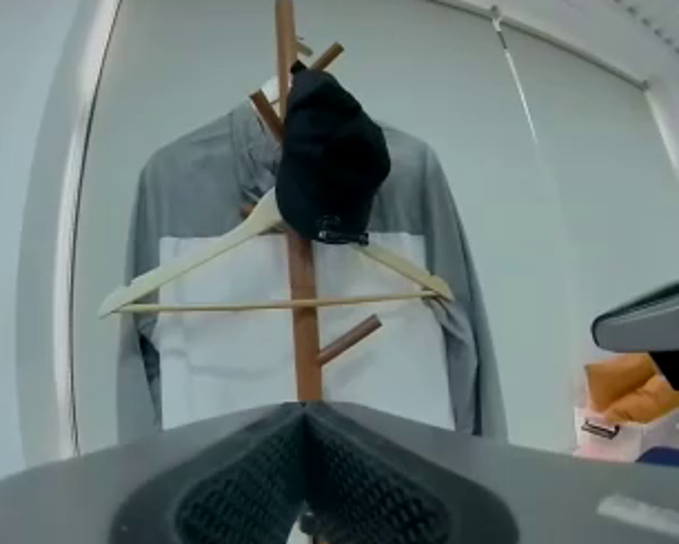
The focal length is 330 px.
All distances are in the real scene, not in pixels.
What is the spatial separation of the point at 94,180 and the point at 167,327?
0.684m

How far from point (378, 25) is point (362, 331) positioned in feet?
4.412

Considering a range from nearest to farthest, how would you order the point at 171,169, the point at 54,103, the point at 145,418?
the point at 145,418
the point at 171,169
the point at 54,103

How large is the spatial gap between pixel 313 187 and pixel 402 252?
17.0cm

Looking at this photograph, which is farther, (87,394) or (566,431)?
(566,431)

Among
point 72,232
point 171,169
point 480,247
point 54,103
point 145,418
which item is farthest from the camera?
point 480,247

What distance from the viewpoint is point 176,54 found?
35.04 inches

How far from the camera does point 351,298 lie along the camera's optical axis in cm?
41.0

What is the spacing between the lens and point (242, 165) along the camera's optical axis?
444mm

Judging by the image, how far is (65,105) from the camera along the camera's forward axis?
2.129 feet

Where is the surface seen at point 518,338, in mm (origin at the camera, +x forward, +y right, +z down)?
(1143, 641, 246)

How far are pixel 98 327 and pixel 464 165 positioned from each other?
1.297m

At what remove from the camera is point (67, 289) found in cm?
70.8

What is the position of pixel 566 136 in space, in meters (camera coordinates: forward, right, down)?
(1.471, 1.179, -0.662)

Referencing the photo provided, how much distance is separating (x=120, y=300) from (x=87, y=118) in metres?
0.841

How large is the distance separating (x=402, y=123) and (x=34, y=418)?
135.4 centimetres

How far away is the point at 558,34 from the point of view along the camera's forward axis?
1564 millimetres

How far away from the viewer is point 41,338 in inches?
22.99

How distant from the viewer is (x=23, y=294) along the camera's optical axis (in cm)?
52.9

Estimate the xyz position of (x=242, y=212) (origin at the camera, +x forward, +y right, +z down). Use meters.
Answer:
(0.460, -0.138, -0.085)

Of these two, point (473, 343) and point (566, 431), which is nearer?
point (473, 343)

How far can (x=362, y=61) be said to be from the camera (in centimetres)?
111.3

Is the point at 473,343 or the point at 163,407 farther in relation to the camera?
the point at 473,343
